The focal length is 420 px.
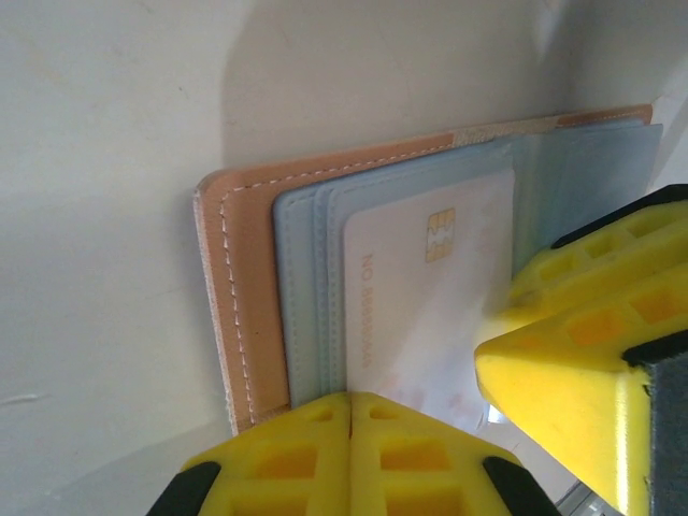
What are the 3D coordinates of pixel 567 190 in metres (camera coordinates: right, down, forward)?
(0.069, -0.021, 0.130)

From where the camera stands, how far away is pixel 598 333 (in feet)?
0.284

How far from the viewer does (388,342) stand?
0.321 feet

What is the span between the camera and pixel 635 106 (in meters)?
0.146

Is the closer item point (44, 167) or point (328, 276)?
point (44, 167)

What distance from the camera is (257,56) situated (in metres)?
0.067

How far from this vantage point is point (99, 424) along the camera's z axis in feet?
0.235

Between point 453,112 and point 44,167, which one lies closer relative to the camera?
point 44,167

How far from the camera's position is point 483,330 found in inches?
4.80

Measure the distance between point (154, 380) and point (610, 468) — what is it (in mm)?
87

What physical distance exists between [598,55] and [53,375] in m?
0.155

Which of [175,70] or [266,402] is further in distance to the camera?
[266,402]

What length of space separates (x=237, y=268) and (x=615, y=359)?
0.070m

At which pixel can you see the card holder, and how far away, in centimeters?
(253,312), 7.9 centimeters

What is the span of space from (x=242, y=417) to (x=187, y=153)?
0.053 metres

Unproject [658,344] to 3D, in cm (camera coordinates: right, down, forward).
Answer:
(5.5, 1.5, 7.4)

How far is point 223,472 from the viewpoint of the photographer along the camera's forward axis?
6.1 cm

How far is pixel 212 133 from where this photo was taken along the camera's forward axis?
0.067 meters
